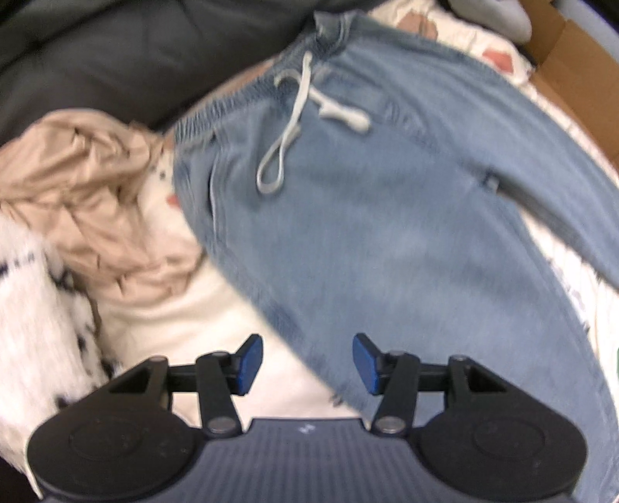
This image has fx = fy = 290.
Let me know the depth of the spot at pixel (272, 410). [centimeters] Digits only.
23.2

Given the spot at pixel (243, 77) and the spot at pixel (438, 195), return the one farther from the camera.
spot at pixel (243, 77)

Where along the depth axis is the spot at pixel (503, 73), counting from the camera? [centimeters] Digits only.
32.1

